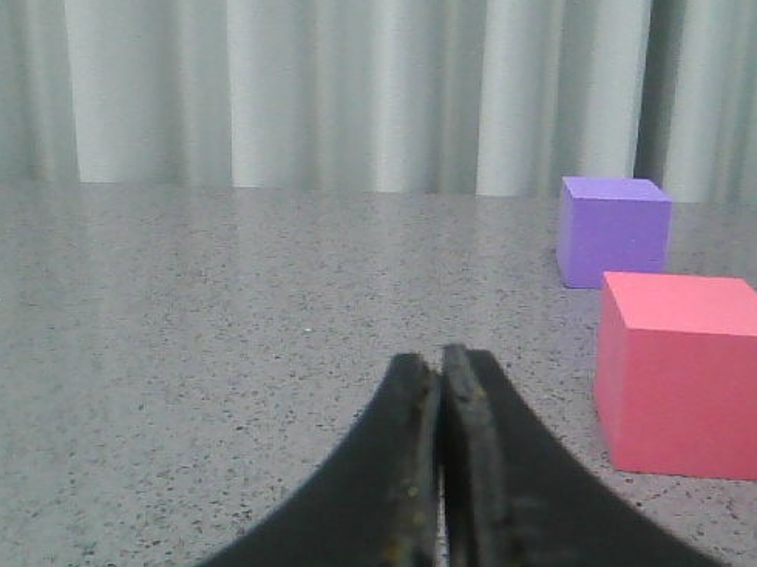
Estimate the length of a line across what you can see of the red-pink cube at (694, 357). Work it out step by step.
Actual size ≈ 8.2 cm
Edges: (686, 475), (700, 276)
Apparent size = √((700 - 686)² + (475 - 276)²) = 199 px
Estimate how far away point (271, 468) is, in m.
0.29
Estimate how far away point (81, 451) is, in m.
0.30
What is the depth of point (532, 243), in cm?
57.5
